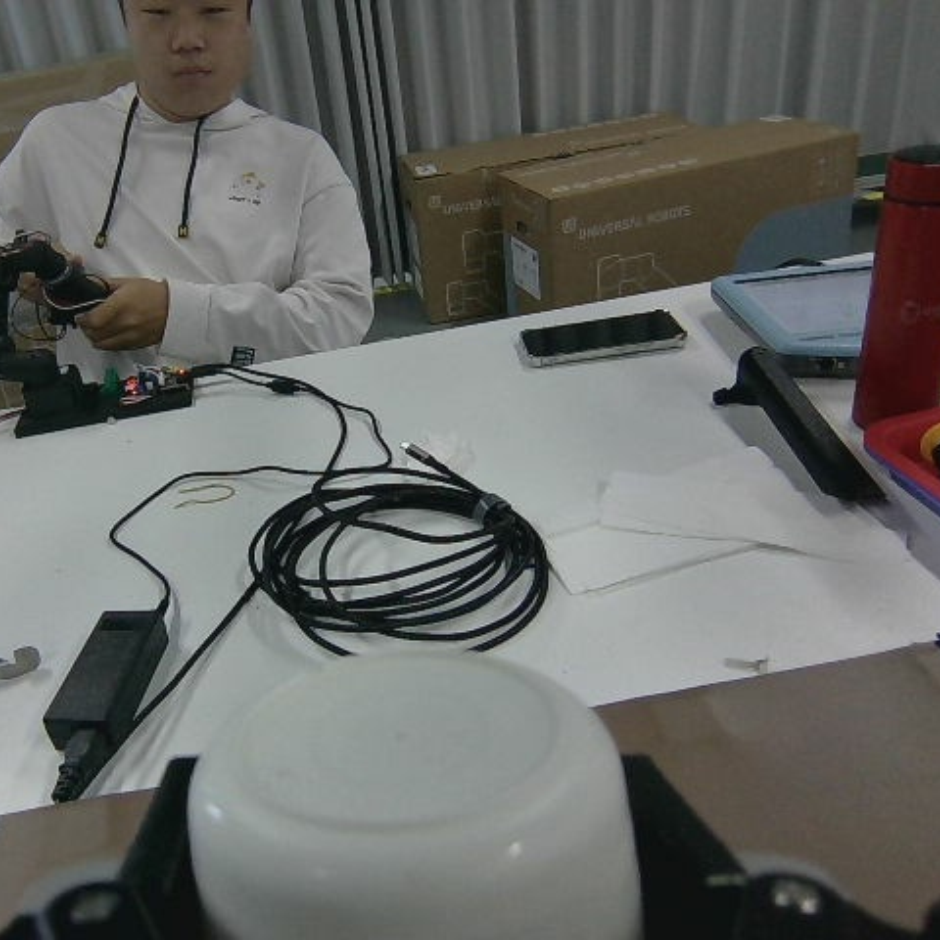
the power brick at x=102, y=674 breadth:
5.3 cm.
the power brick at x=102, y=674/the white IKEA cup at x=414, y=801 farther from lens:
The power brick.
